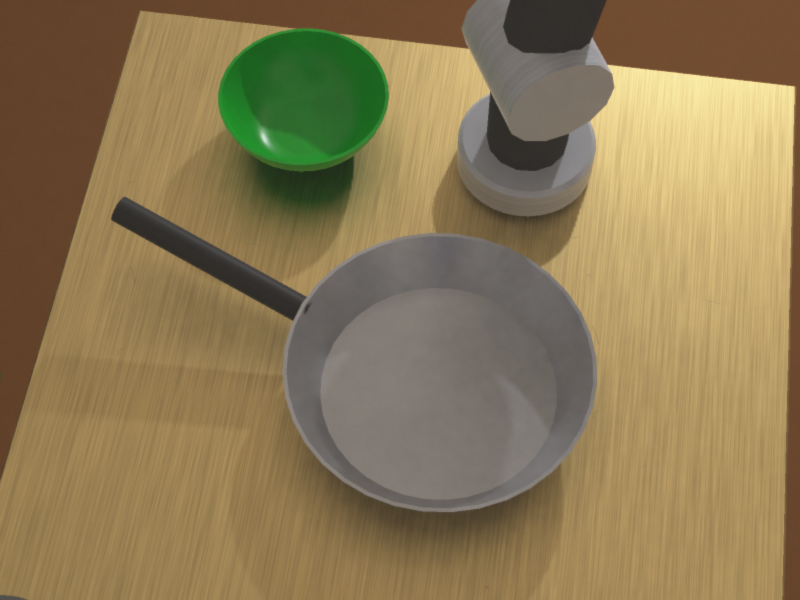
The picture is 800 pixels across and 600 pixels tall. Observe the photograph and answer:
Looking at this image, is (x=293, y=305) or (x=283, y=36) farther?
(x=283, y=36)

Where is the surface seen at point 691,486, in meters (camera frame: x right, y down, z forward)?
(0.222, 0.142, 1.191)

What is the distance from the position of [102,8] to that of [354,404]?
1.549 metres

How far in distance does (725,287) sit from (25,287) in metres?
1.326

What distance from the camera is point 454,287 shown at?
1.272 m

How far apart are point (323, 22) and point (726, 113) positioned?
130.8 cm

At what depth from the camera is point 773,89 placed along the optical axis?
1381mm

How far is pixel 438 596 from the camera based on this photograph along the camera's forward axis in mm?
1146

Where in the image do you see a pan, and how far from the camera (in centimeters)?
[421,363], 123.9 centimeters

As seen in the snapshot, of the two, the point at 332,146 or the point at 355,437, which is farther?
the point at 332,146

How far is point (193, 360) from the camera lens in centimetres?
124.4

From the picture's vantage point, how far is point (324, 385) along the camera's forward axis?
1229mm

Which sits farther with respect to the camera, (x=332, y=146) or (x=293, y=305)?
(x=332, y=146)

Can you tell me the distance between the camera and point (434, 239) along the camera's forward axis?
1251 millimetres

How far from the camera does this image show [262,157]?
1.283 metres

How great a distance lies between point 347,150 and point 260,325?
0.177 meters

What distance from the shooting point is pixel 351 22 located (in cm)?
257.5

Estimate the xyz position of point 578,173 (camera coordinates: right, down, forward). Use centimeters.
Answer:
(14.8, -10.5, 129.4)
